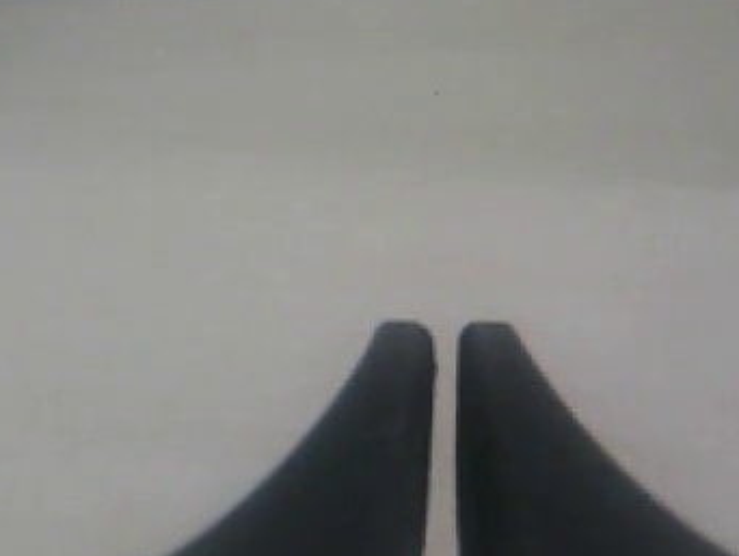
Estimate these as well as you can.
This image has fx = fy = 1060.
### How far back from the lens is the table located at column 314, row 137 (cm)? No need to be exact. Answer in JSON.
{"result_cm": 53}

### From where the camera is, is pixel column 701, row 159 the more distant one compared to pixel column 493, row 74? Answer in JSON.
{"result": false}

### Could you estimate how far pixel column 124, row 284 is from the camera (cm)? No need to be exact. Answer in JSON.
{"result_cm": 45}

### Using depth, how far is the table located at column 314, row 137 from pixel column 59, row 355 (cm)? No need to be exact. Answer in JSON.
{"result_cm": 17}

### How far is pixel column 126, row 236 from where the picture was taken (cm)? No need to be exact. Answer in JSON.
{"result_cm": 48}

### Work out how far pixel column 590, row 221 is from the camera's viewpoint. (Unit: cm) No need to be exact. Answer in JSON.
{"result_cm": 44}

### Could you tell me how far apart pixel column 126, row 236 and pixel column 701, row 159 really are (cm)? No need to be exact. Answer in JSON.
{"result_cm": 26}

